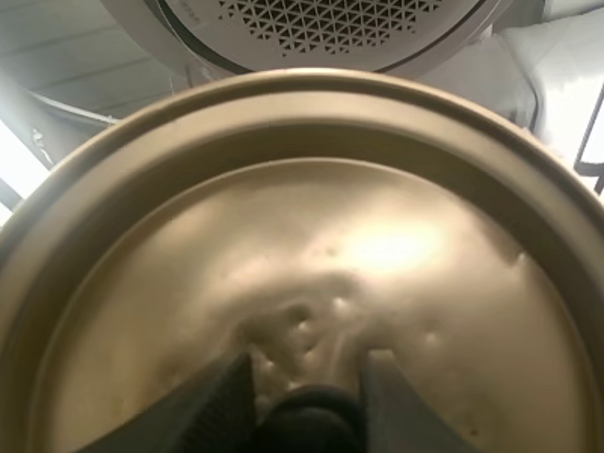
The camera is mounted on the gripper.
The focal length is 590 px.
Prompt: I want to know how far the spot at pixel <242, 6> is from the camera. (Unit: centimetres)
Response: Approx. 102.5 centimetres.

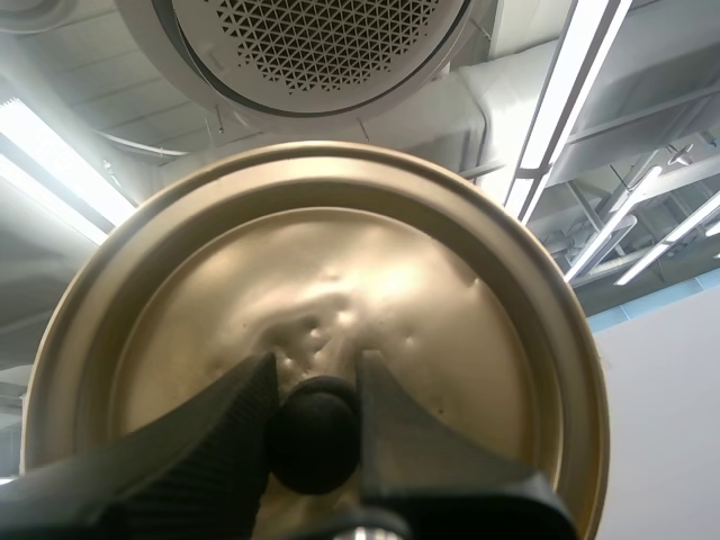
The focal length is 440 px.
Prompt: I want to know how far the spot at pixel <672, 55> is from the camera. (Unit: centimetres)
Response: Approx. 191.3 centimetres.

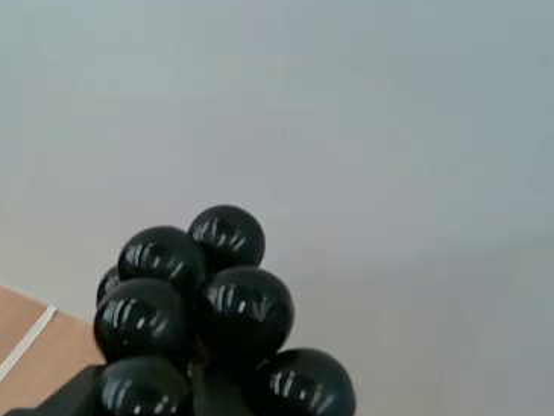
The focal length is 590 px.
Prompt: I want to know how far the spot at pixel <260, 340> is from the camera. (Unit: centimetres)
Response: Approx. 11.8 centimetres.

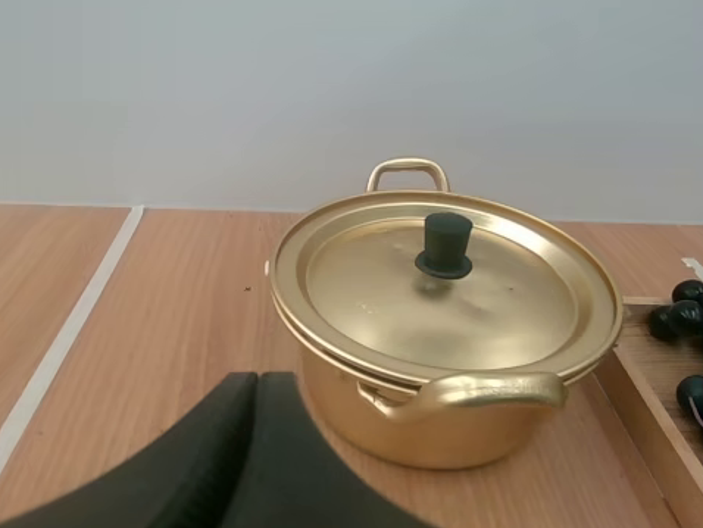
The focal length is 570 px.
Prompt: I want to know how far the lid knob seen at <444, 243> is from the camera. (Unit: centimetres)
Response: Approx. 27.5 centimetres.

